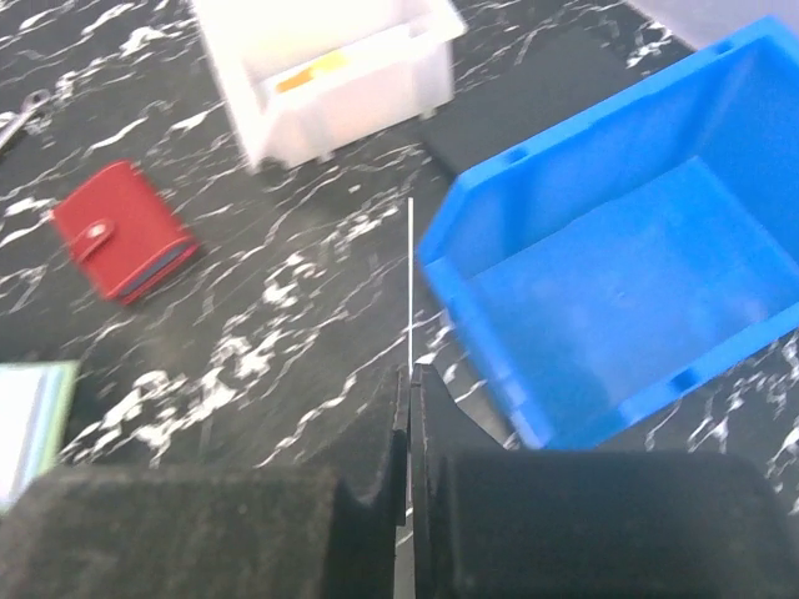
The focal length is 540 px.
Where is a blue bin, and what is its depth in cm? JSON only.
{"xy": [637, 246], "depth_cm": 37.8}
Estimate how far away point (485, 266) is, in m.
0.377
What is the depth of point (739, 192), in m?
0.374
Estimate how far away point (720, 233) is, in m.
0.374
